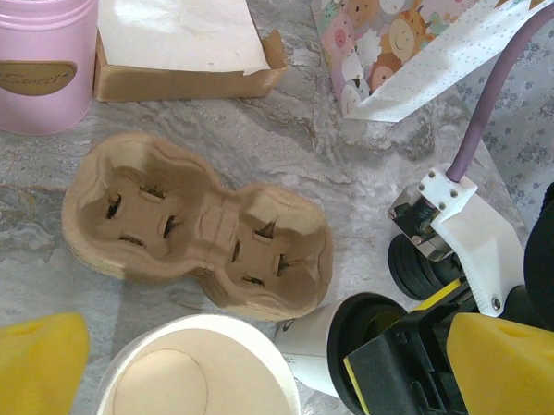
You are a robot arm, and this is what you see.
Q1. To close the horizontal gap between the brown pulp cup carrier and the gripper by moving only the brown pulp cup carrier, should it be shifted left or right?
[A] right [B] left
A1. A

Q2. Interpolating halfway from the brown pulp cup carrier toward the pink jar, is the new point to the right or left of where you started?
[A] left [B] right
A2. A

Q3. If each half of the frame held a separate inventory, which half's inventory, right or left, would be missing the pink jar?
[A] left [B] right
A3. B

